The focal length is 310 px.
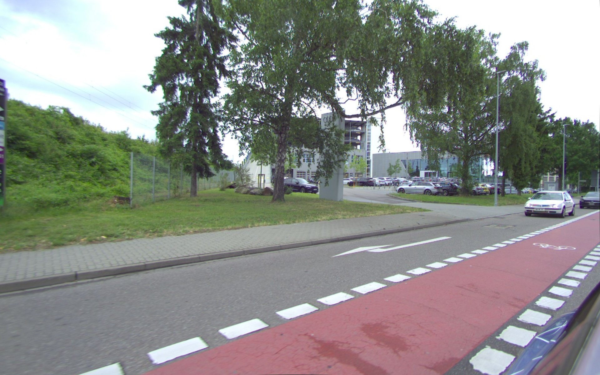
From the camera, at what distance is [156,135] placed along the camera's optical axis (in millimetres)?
17748

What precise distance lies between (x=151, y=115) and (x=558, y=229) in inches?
767

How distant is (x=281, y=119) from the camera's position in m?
16.0

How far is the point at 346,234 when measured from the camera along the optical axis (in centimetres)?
904

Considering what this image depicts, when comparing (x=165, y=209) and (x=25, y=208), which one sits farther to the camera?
(x=165, y=209)

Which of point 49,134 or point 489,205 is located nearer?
point 49,134

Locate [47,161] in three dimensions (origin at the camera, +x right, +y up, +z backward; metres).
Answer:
(-13.69, 1.19, -17.09)

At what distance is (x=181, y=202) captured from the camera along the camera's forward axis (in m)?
15.2

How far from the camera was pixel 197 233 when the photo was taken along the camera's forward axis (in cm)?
814

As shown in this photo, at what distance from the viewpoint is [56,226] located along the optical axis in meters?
7.99

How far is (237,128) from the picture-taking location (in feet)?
61.4

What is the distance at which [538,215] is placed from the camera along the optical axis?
1715cm

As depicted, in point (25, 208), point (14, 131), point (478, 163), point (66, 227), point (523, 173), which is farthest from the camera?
point (523, 173)

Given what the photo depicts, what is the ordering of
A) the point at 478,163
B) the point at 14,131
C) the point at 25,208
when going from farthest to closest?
the point at 478,163 > the point at 14,131 > the point at 25,208

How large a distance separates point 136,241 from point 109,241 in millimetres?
549

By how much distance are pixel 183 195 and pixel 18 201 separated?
29.7ft

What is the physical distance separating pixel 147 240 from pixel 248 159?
19.6m

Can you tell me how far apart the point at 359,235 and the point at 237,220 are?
4.16 metres

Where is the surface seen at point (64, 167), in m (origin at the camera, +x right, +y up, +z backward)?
(-13.54, 0.94, -18.17)

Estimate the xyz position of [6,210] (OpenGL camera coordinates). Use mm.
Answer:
(-8299, -719, -8878)

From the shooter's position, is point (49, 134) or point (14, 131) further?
point (49, 134)

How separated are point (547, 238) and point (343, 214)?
6954mm

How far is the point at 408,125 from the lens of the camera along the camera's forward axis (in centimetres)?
3317
